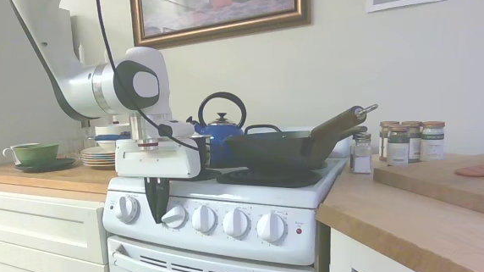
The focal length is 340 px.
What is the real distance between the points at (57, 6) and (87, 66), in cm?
10.2
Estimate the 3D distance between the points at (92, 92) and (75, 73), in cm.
5.9
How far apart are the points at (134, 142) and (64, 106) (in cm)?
15.0
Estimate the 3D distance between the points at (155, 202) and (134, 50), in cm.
30.0
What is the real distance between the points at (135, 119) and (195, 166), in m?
0.146
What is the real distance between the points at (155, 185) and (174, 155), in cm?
8.4
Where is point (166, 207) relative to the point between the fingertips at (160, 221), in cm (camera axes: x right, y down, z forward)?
1.3, -3.1, -0.5
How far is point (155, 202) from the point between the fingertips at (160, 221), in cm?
4.4
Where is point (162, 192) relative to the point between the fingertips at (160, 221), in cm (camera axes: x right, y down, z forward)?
0.9, -6.3, -2.2
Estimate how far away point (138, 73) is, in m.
0.564
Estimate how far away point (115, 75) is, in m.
0.542
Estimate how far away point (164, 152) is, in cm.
65.3
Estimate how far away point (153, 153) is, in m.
0.668
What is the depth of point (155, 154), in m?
0.666
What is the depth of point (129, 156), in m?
0.701
